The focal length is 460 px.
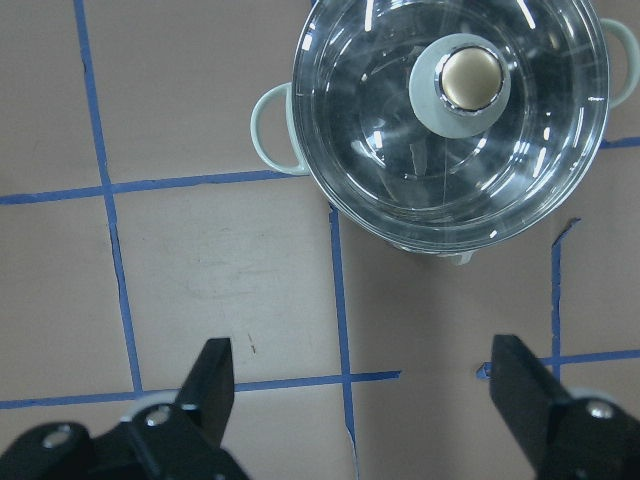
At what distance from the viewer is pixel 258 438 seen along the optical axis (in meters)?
0.514

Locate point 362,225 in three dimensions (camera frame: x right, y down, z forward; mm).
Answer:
(30, -12, 354)

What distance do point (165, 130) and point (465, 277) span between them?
0.355 m

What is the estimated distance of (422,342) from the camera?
506 millimetres

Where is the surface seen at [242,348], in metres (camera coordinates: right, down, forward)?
(-0.087, 0.117, 0.507)

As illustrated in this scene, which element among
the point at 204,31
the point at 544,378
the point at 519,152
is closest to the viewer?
the point at 544,378

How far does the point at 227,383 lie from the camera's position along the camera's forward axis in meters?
0.139

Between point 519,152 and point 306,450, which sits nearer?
point 519,152

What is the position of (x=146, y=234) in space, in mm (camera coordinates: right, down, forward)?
(-188, -8, 496)

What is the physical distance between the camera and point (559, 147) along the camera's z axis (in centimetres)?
35.4

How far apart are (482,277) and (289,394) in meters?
0.246

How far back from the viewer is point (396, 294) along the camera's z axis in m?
0.502

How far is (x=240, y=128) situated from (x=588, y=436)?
0.444 metres

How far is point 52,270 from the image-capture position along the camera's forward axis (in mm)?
499

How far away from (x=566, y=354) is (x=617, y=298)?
8.2cm

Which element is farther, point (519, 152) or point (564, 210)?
point (564, 210)

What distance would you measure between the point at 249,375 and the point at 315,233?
0.172 meters

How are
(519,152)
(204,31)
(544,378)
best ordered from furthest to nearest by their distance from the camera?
(204,31) → (519,152) → (544,378)

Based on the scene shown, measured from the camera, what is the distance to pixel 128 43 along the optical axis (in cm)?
47.8

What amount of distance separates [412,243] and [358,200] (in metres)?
0.054

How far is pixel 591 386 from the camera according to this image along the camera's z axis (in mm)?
509

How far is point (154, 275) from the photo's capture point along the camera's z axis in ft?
1.639

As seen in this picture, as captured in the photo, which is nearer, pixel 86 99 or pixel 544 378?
pixel 544 378
